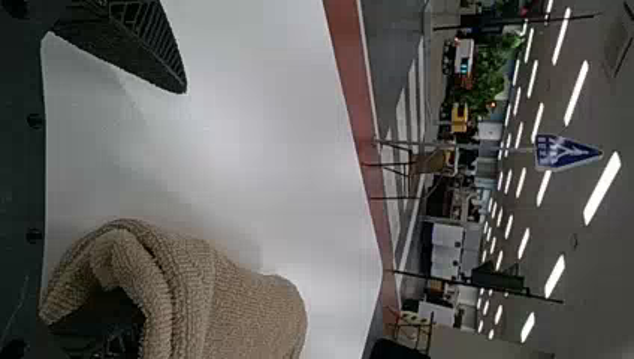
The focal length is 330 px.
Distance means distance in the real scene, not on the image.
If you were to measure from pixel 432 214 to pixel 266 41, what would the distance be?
321.65 inches

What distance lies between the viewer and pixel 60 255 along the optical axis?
148 mm

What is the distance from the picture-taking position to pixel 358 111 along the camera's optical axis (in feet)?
9.872

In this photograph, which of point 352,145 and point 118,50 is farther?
point 352,145

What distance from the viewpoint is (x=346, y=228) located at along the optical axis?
514 mm

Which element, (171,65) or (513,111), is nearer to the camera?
(171,65)

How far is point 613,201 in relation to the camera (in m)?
3.985

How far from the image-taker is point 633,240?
139.86 inches

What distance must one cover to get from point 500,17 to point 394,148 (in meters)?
4.277

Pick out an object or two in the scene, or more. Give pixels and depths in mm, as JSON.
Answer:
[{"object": "towel", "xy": [225, 307], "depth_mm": 192}]

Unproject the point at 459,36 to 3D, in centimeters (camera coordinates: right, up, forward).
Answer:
(336.8, 334.4, 759.6)

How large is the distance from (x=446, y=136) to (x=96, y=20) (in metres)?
8.487

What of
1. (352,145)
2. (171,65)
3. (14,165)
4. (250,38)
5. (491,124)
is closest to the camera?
(14,165)

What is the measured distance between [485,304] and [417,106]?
555.5cm

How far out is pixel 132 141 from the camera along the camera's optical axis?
17.4 cm

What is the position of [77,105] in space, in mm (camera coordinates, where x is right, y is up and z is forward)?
(-111, 34, 148)

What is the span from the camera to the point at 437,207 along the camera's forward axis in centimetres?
785.7

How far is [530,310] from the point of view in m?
6.372
